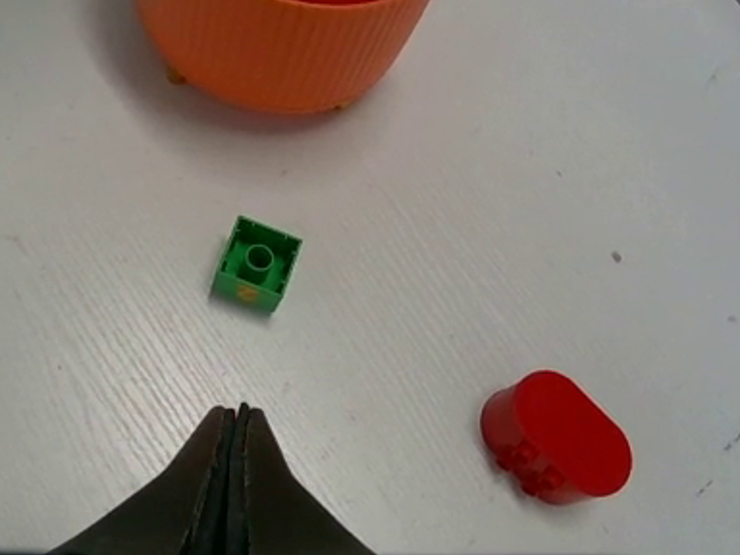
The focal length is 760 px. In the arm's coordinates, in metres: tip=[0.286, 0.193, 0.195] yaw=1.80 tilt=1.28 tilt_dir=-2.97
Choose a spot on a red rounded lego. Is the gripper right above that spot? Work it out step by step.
Red rounded lego: pixel (548, 432)
Where the gripper would land: (159, 544)
Offset right in the picture ~ 0.163 m
Offset up in the picture ~ 0.049 m
Picture right, in the arm's axes = (cos(yaw), sin(yaw)) = (cos(1.80), sin(1.80)) = (-0.227, 0.974)
Picture up, in the arm's axes = (-sin(yaw), cos(yaw)) = (-0.974, -0.227)
Move = offset right * picture right + offset up * picture up = 0.163 * (-0.227, 0.974) + 0.049 * (-0.974, -0.227) = (-0.085, 0.148) m
Goal = tip + move = (0.286, 0.193) + (-0.085, 0.148) = (0.201, 0.341) m
Distance to move = sqrt((-0.085)**2 + 0.148**2) = 0.171 m
Lined up (within 0.02 m)? 0.171 >= 0.02, so no
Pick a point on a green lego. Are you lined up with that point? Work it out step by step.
Green lego: pixel (257, 263)
Where the gripper would land: (159, 544)
Offset right in the picture ~ 0.035 m
Offset up in the picture ~ 0.127 m
Picture right, in the arm's axes = (cos(yaw), sin(yaw)) = (cos(1.80), sin(1.80)) = (-0.227, 0.974)
Picture up, in the arm's axes = (-sin(yaw), cos(yaw)) = (-0.974, -0.227)
Move = offset right * picture right + offset up * picture up = 0.035 * (-0.227, 0.974) + 0.127 * (-0.974, -0.227) = (-0.132, 0.005) m
Goal = tip + move = (0.286, 0.193) + (-0.132, 0.005) = (0.154, 0.198) m
Distance to move = sqrt((-0.132)**2 + 0.005**2) = 0.132 m
Lined up (within 0.02 m)? 0.132 >= 0.02, so no
